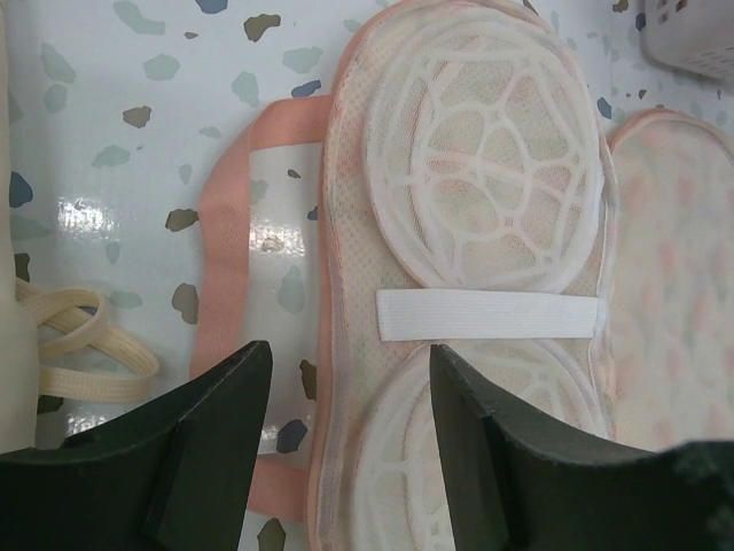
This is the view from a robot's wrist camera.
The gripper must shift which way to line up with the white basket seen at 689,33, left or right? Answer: Pretty sure it's right.
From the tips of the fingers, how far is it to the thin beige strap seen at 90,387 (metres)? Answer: It's 0.086 metres.
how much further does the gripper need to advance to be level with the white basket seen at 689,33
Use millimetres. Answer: Around 221 millimetres to go.
